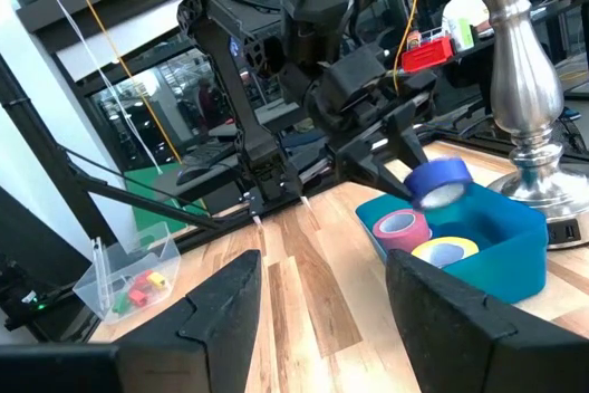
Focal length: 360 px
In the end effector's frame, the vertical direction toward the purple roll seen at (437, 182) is down.
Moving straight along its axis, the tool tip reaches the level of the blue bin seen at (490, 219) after 254 millimeters.
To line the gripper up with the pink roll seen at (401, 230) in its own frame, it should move 92 millimeters to the right and 95 millimeters down.
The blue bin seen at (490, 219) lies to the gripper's right.
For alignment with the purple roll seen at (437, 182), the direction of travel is right.
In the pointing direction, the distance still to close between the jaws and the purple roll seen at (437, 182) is 224 millimeters.
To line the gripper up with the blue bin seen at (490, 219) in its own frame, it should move 193 millimeters to the right and 93 millimeters down.
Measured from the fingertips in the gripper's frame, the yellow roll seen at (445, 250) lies 127 millimeters to the right, 102 millimeters down and 202 millimeters forward.
